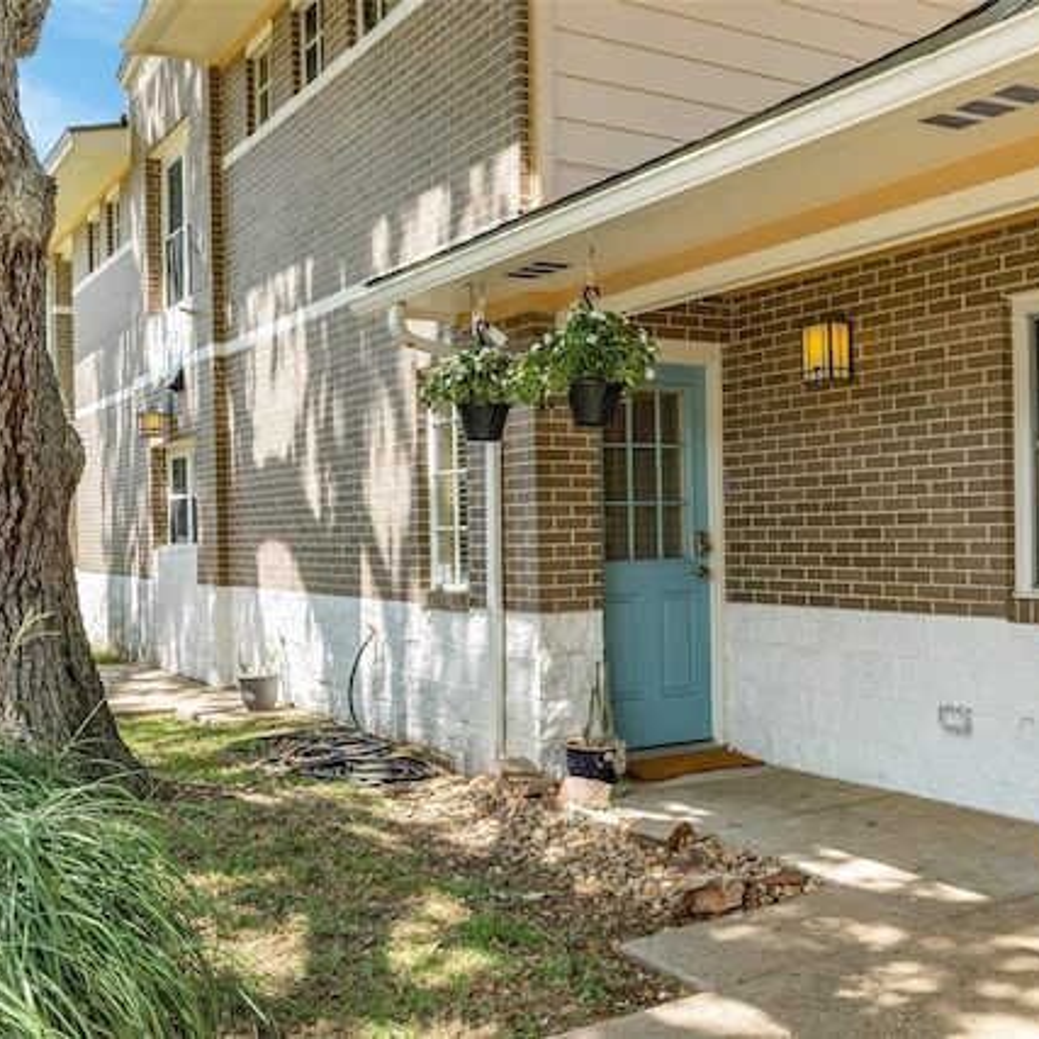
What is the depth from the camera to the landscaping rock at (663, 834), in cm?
521.9
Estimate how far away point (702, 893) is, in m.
4.44
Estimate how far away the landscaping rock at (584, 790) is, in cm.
591.0
